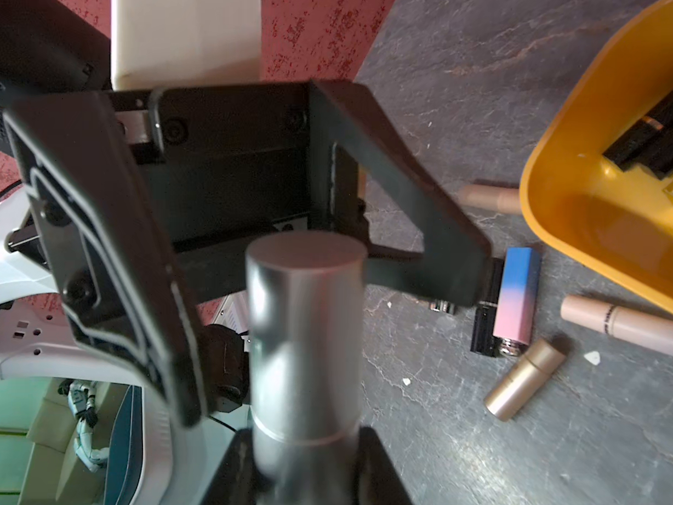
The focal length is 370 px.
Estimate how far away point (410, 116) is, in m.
0.487
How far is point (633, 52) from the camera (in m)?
0.241
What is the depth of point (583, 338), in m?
0.261
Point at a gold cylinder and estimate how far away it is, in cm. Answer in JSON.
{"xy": [542, 359], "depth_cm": 26.2}
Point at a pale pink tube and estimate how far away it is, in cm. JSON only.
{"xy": [666, 336], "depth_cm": 21.4}
